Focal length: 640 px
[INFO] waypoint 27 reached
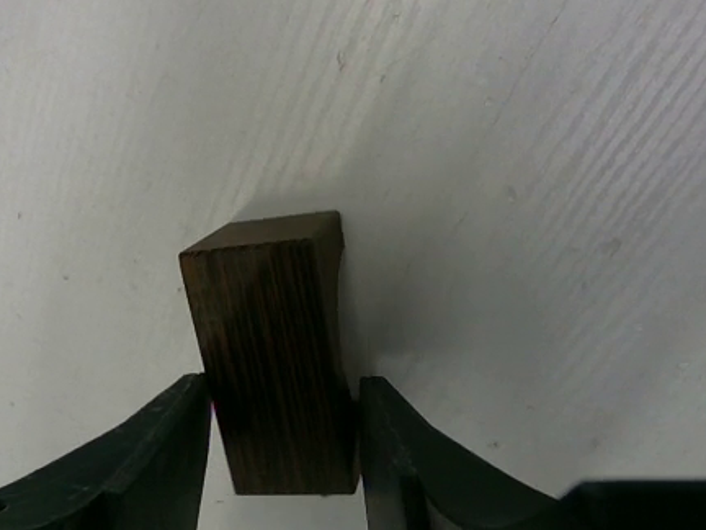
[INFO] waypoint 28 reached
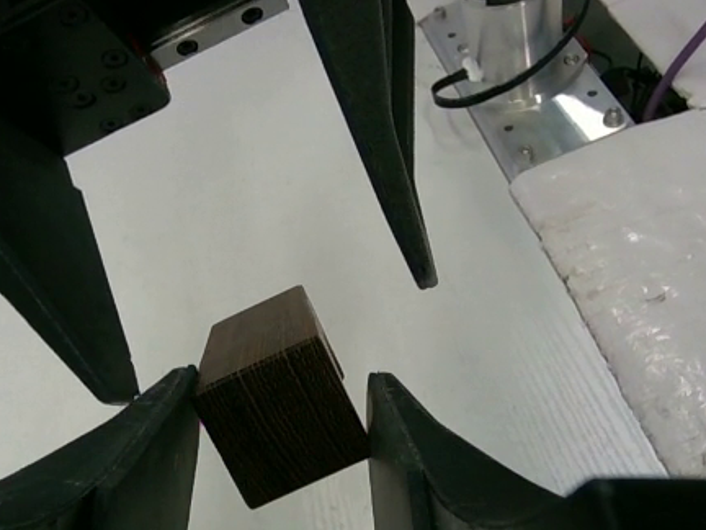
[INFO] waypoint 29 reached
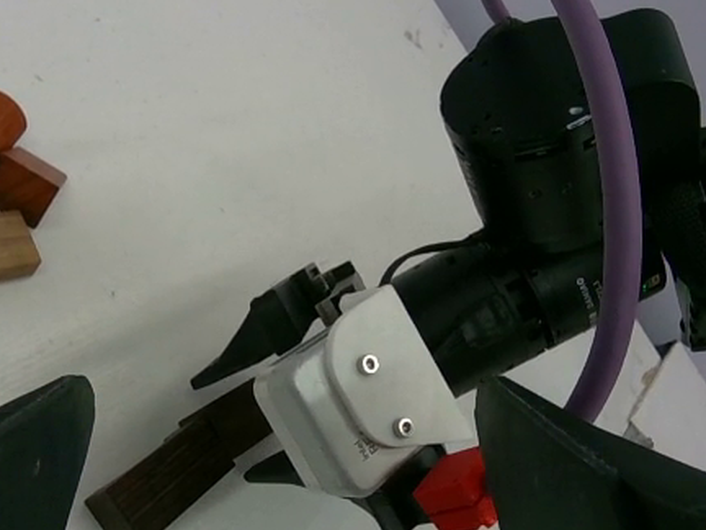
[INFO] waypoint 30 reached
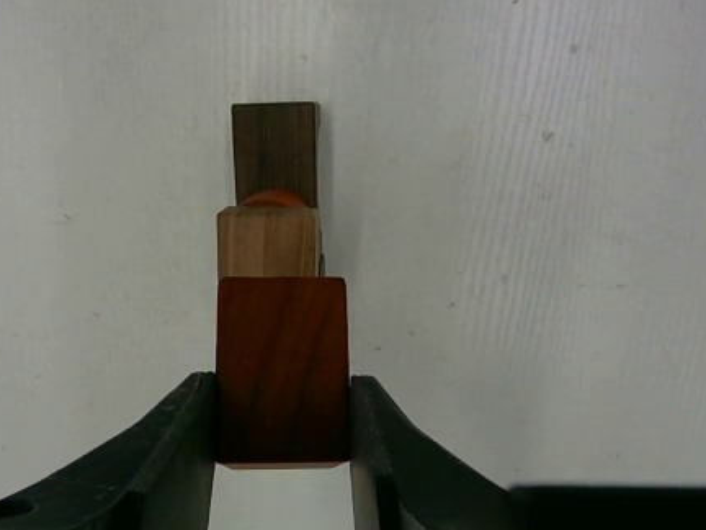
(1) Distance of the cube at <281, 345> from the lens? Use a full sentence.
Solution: Along the camera's viewing axis, the cube at <281, 345> is 5.9 inches out.
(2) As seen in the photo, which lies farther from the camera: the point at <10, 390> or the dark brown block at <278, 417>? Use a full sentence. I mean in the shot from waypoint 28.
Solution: Of the point at <10, 390> and the dark brown block at <278, 417>, the one farther from the camera is the point at <10, 390>.
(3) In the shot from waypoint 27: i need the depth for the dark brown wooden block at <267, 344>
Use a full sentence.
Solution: The z-distance from the camera to the dark brown wooden block at <267, 344> is 5.3 inches.
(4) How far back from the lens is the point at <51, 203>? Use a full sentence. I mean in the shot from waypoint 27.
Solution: In camera coordinates, the point at <51, 203> has a depth of 6.8 inches.
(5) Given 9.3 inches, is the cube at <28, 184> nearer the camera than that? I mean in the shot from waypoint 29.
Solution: No.
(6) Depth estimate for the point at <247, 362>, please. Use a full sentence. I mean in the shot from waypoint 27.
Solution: The point at <247, 362> appears at a camera distance of 5.4 inches.
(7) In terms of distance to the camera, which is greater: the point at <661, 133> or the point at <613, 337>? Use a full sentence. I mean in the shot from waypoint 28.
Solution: Of the point at <661, 133> and the point at <613, 337>, the more distant from the viewpoint is the point at <661, 133>.
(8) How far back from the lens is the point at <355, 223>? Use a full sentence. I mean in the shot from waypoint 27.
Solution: The point at <355, 223> appears at a camera distance of 6.2 inches.
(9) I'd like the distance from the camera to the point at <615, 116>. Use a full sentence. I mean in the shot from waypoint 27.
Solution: The point at <615, 116> has a depth from the camera of 5.6 inches.
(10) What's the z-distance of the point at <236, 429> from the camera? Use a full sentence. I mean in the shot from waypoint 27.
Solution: Measured from the camera, the point at <236, 429> is 5.6 inches away.
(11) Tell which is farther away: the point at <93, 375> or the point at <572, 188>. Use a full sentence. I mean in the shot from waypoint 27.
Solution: When the point at <93, 375> and the point at <572, 188> are compared by camera distance, the farther is the point at <93, 375>.
